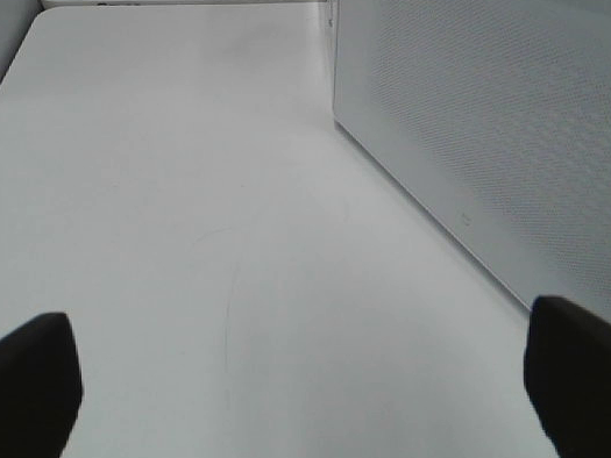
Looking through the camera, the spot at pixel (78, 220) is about 48.1 cm away.
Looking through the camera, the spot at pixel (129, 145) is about 54.1 cm away.
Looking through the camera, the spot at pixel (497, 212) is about 39.8 cm away.
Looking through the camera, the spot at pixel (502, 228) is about 40.1 cm away.
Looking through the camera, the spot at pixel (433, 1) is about 36.4 cm away.
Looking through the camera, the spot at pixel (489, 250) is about 42.9 cm away.
